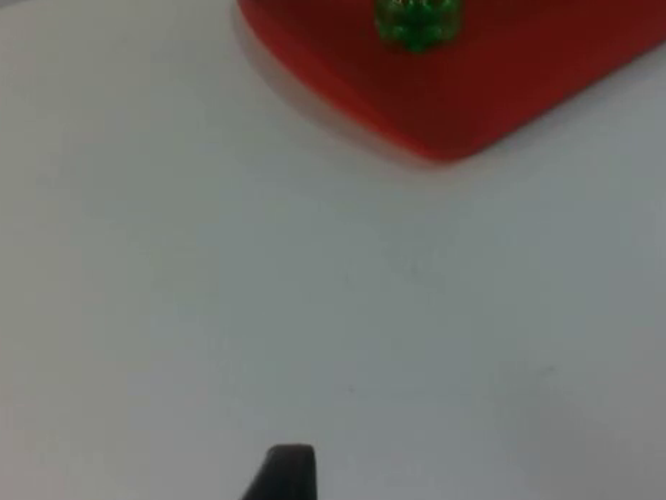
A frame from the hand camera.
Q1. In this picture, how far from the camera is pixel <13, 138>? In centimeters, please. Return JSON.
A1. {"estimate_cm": 61.2}

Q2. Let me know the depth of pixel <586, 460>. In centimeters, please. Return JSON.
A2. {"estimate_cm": 42.0}

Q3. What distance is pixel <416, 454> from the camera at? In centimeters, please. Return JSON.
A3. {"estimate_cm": 42.9}

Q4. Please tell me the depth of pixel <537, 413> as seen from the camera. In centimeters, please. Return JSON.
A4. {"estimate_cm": 43.9}

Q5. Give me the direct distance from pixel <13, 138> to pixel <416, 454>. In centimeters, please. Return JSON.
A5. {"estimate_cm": 36.4}

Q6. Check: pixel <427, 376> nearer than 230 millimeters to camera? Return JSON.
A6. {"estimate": false}

